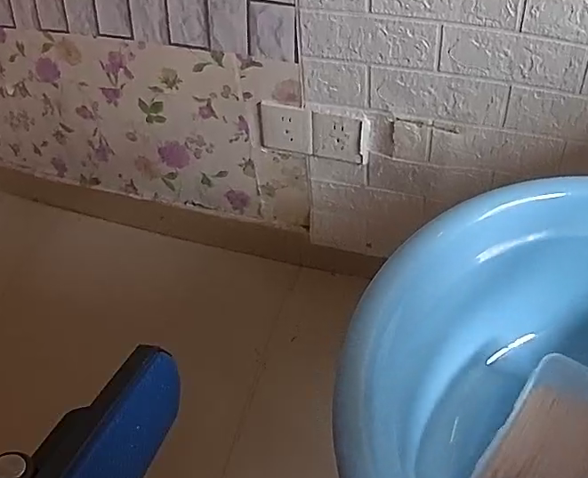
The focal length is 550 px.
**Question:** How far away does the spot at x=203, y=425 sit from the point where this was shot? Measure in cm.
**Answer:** 90.6 centimetres

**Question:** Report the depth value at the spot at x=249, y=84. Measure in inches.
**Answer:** 32.3 inches

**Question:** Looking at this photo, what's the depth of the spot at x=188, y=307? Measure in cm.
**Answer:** 106.3 centimetres

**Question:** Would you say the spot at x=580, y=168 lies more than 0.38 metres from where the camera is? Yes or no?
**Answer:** yes

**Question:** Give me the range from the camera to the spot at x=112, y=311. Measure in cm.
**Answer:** 107.2 centimetres

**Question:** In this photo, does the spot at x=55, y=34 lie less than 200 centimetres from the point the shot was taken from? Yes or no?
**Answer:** yes

